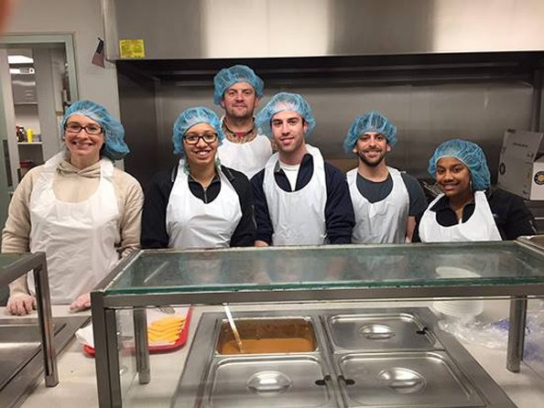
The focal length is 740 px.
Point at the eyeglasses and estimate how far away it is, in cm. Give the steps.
Position in the image: (86, 128)
Endpoints: (64, 126), (103, 130)
Span in the image = √((103 − 64)² + (130 − 126)²) = 39 px
Physical span ≈ 14.5 cm
Depth = focal length × physical span / span in the image = 740 × 14.5 / 39 = 275.1 cm
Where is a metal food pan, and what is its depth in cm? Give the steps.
Position in the image: (379, 332)
Endpoints: (325, 329), (435, 337)
Span in the image = √((435 − 325)² + (337 − 329)²) = 110 px
Physical span ≈ 34.4 cm
Depth = focal length × physical span / span in the image = 740 × 34.4 / 110 = 231.4 cm
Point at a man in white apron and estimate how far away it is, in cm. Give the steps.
Position in the image: (299, 182)
Endpoints: (280, 92), (311, 244)
Span in the image = √((311 − 280)² + (244 − 92)²) = 155 px
Physical span ≈ 64.8 cm
Depth = focal length × physical span / span in the image = 740 × 64.8 / 155 = 309.4 cm
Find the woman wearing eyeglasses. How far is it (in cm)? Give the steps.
Position in the image: (198, 193)
Endpoints: (196, 246), (200, 107)
Span in the image = √((200 − 196)² + (246 − 107)²) = 139 px
Physical span ≈ 53.7 cm
Depth = focal length × physical span / span in the image = 740 × 53.7 / 139 = 285.9 cm
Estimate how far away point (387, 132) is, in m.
3.167
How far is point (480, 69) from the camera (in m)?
4.095
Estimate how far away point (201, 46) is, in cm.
342.6
